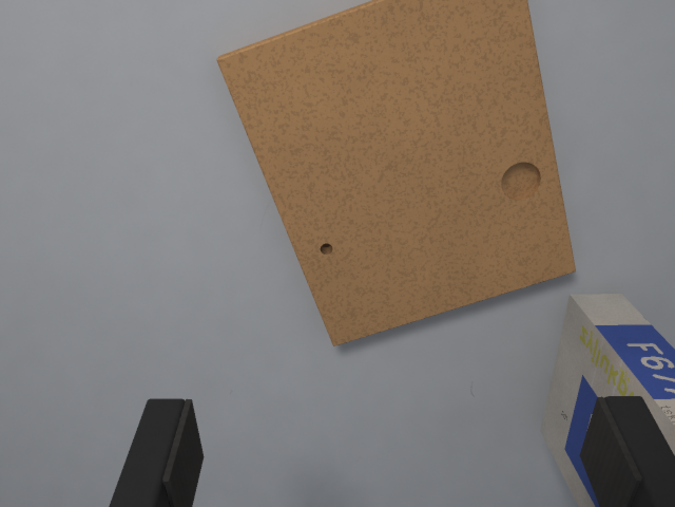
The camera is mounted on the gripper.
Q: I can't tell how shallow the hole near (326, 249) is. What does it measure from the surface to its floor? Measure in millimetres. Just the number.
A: 6
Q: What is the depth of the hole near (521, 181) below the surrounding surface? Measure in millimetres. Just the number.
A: 3
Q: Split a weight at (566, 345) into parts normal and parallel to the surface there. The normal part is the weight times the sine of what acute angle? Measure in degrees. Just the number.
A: 0
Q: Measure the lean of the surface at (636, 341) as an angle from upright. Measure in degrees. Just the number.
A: 0
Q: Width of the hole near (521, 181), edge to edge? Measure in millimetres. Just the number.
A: 14
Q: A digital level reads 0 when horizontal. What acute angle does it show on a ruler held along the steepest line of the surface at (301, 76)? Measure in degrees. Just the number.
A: 0
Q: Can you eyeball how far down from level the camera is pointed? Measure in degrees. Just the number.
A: 64
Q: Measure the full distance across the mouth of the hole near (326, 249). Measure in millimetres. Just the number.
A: 4
